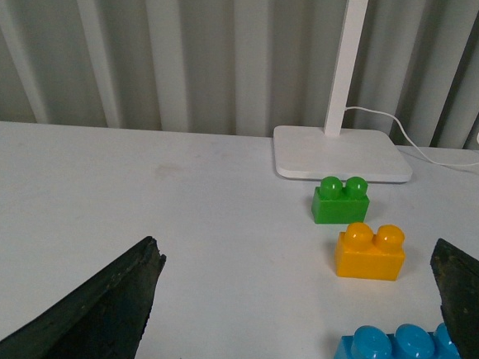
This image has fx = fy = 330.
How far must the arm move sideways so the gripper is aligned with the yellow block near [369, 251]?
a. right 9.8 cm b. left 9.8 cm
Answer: a
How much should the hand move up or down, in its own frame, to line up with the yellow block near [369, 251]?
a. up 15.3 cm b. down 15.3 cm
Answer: b
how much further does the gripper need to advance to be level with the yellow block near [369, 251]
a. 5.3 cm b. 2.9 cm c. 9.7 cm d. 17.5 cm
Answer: d
